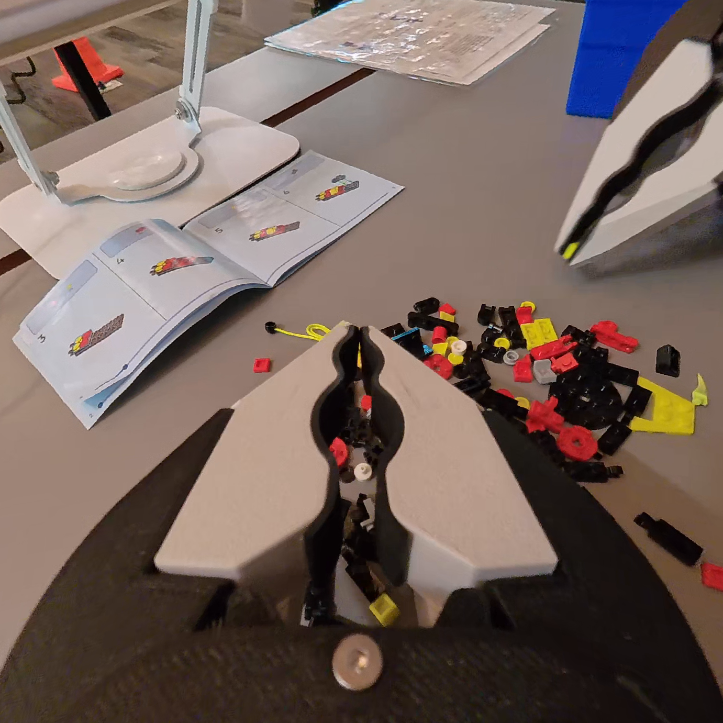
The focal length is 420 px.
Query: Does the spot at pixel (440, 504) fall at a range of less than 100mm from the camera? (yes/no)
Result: Yes
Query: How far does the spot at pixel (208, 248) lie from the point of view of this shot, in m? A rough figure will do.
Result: About 0.29m
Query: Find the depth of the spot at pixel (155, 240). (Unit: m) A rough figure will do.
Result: About 0.28m
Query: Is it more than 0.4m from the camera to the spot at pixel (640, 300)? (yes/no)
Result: No
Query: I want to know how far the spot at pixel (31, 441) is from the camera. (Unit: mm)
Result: About 218mm
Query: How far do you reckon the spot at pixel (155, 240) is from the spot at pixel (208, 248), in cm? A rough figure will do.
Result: About 3cm
